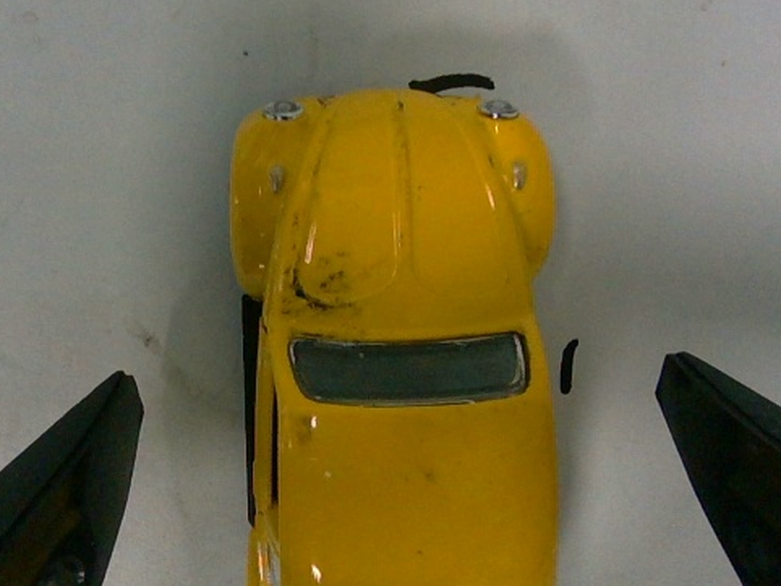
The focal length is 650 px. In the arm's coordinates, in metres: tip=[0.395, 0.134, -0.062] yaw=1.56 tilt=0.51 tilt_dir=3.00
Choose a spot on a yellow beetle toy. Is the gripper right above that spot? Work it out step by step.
Yellow beetle toy: at (396, 324)
Where the gripper would land: (370, 377)
Gap right in the image ≈ 0.001 m
Gap up in the image ≈ 0.011 m
Image right, in the arm's axes = (cos(yaw), sin(yaw)) = (cos(1.56), sin(1.56)) = (0.011, 1.000)
Image up, in the arm's axes = (-sin(yaw), cos(yaw)) = (-1.000, 0.011)
Move = gap right * image right + gap up * image up = 0.001 * (0.011, 1.000) + 0.011 * (-1.000, 0.011) = (-0.011, 0.001) m
New position = tip + move = (0.395, 0.134) + (-0.011, 0.001) = (0.384, 0.135) m
Distance to move = sqrt((-0.011)^2 + 0.001^2) = 0.011 m
Lined up (within 0.02 m)? 0.011 < 0.02, so yes
